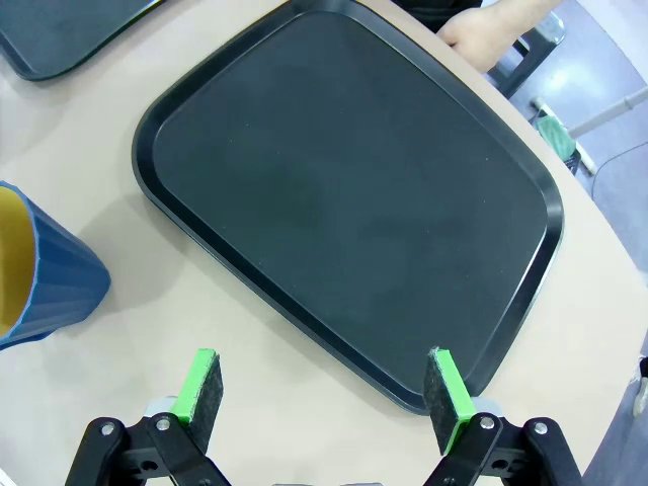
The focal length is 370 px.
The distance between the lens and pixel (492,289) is 295 millimeters.
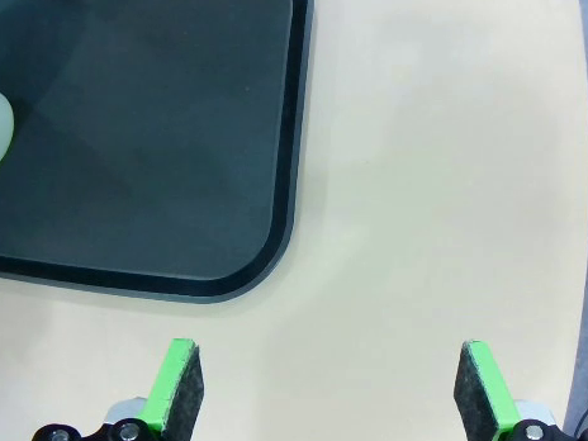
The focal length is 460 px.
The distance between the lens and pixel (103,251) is 301 millimeters.
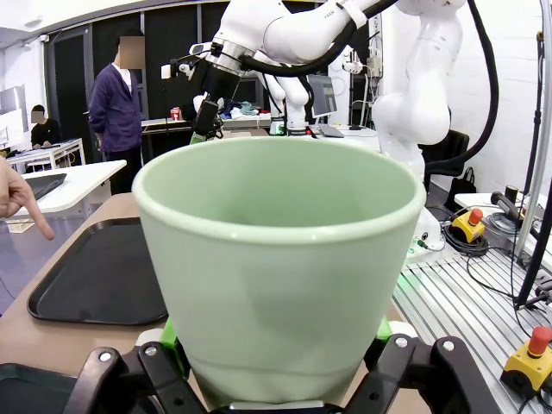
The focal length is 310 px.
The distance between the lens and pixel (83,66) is 3992 millimeters.
